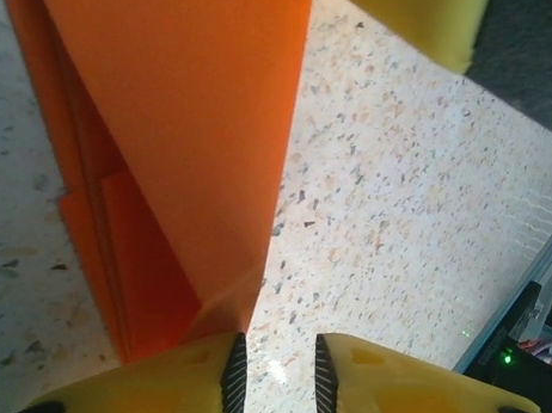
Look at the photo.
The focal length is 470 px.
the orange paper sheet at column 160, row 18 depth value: 2.6 inches
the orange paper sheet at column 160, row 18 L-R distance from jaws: left 0.7 inches
